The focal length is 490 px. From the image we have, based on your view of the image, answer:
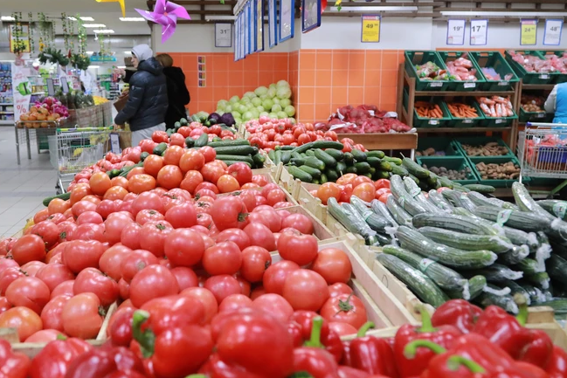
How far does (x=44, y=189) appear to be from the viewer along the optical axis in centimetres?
760

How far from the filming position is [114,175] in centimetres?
325

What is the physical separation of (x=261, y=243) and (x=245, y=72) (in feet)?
24.4

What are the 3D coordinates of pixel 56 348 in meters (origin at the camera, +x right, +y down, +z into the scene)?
(-0.49, 0.35, 1.03)

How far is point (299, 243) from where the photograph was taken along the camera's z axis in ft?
6.30

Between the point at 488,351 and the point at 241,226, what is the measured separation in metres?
1.40

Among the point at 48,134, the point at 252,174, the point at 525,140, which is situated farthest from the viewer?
the point at 48,134

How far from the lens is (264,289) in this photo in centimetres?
190

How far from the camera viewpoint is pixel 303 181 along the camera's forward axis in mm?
3552

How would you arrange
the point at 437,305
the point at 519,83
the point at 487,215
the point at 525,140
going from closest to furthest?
the point at 437,305 < the point at 487,215 < the point at 525,140 < the point at 519,83

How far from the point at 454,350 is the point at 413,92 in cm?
686

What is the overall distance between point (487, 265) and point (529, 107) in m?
7.12

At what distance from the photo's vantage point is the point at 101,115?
45.4 feet

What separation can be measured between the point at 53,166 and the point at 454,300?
943cm

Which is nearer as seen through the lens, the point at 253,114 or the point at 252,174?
the point at 252,174

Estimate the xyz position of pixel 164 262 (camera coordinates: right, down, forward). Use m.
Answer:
(-0.44, 0.27, 1.78)

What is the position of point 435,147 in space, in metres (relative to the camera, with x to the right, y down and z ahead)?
(2.40, -0.68, 8.17)

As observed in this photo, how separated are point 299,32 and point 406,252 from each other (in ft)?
22.1

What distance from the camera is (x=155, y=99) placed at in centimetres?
618

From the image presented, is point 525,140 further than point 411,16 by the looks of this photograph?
No

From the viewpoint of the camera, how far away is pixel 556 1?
28.5 ft

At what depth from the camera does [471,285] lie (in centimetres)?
167

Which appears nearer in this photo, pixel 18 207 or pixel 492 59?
pixel 18 207
